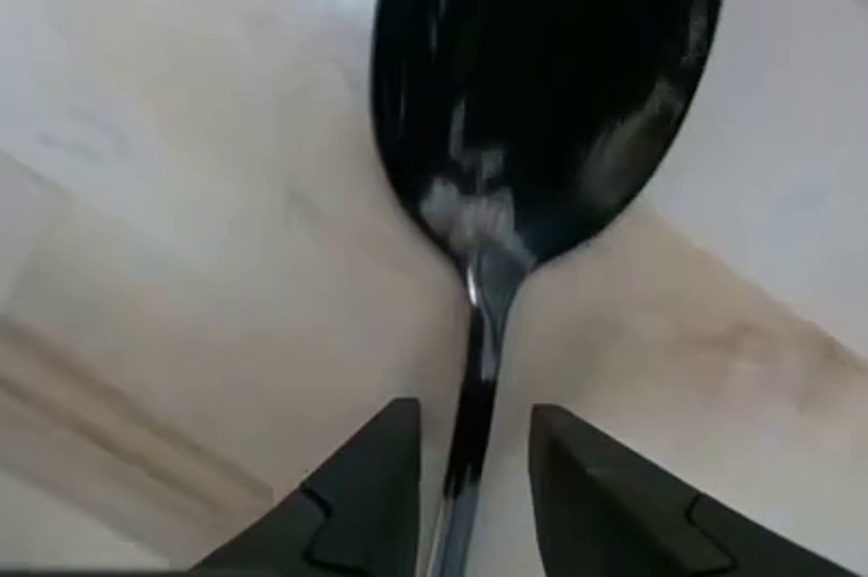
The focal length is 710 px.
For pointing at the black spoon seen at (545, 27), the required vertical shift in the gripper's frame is up.
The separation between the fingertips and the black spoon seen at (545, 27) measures 59 millimetres.
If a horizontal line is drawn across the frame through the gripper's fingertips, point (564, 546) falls below it.
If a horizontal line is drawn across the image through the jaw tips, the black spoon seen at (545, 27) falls above it.
